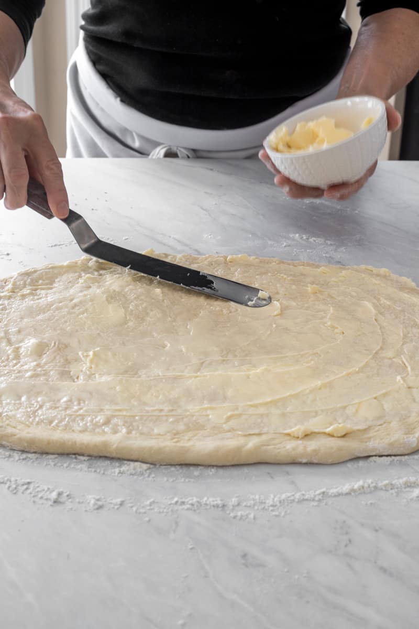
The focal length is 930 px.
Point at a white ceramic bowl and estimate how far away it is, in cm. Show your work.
Pixel: (339, 153)
Endpoints: (284, 174), (385, 112)
Span in pixels = √((385 - 284)² + (174 - 112)²) = 119 px
Real span ≈ 12.1 cm
Depth = focal length · real span / span in pixels = 930 · 12.1 / 119 = 94.6 cm
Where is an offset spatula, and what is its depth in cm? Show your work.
Pixel: (147, 261)
Endpoints: (26, 204), (265, 304)
Span in pixels = √((265 - 26)² + (304 - 204)²) = 259 px
Real span ≈ 25.9 cm
Depth = focal length · real span / span in pixels = 930 · 25.9 / 259 = 93.0 cm
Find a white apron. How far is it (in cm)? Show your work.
Pixel: (151, 134)
Endpoints: (66, 117), (330, 100)
Span in pixels = √((330 - 66)² + (117 - 100)²) = 265 px
Real span ≈ 34.9 cm
Depth = focal length · real span / span in pixels = 930 · 34.9 / 265 = 122.5 cm
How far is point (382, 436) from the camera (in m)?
0.757
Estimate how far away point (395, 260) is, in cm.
103.4
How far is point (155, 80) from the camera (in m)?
1.130
